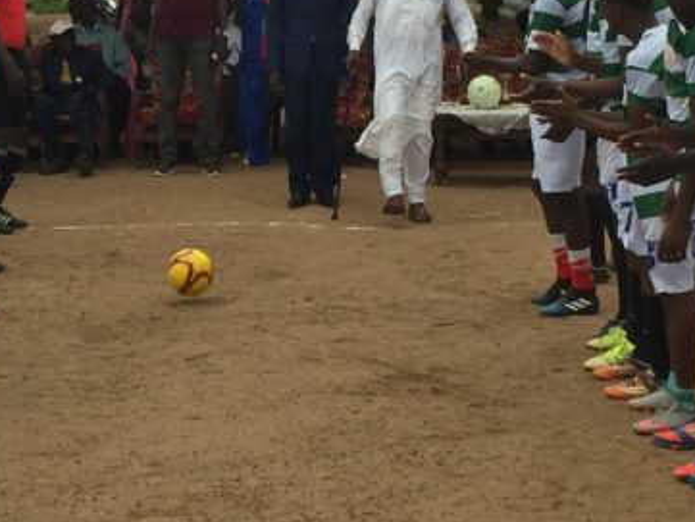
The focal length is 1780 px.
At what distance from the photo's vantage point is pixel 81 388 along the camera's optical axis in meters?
9.01

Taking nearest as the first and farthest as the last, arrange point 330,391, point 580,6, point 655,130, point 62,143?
point 655,130 < point 330,391 < point 580,6 < point 62,143

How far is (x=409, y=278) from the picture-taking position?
12.0 meters

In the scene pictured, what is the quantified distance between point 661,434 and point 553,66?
11.2 ft

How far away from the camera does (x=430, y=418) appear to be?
8.32 meters

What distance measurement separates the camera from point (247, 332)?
10242mm

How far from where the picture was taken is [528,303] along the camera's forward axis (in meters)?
11.1

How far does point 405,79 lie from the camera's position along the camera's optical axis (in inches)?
564

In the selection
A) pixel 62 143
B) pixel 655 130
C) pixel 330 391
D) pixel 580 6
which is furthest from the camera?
pixel 62 143

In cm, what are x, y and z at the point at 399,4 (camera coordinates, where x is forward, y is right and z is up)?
(1415, 41, 203)

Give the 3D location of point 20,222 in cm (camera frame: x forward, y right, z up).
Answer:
(1439, -266, 31)

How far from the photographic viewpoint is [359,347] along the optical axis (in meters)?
9.84

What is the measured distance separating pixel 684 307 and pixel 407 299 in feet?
11.1

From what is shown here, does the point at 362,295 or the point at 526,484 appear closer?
the point at 526,484

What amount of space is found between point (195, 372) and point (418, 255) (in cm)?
387

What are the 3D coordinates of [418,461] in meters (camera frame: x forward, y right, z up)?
(7.58, 0.30, -0.85)

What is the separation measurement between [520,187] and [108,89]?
14.5 ft

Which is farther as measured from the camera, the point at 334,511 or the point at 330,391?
the point at 330,391

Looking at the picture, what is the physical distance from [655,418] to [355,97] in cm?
1053

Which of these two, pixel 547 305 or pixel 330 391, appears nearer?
pixel 330 391

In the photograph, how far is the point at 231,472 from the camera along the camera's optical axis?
7374 millimetres

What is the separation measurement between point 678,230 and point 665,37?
1035 mm

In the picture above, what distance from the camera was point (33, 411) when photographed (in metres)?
8.56
